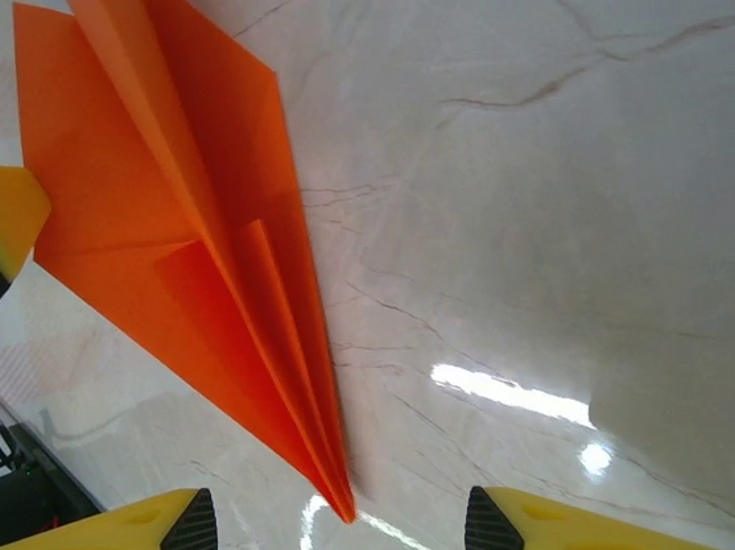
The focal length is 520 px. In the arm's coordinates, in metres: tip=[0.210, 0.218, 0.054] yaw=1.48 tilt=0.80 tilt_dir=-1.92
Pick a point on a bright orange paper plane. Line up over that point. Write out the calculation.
Bright orange paper plane: pixel (155, 137)
Going straight down, the gripper lands at: (474, 426)
Gap right in the image ≈ -0.086 m
Gap up in the image ≈ 0.070 m
Image right, in the arm's axes = (cos(yaw), sin(yaw)) = (cos(1.48), sin(1.48)) = (0.091, 0.996)
Image up, in the arm's axes = (-sin(yaw), cos(yaw)) = (-0.996, 0.091)
Move = gap right × image right + gap up × image up = -0.086 × (0.091, 0.996) + 0.070 × (-0.996, 0.091) = (-0.078, -0.079) m
New position = tip + move = (0.210, 0.218) + (-0.078, -0.079) = (0.132, 0.139) m
Distance to move = √((-0.078)² + (-0.079)²) = 0.111 m
Lined up before moving (within 0.02 m)? 0.111 ≥ 0.02, so no
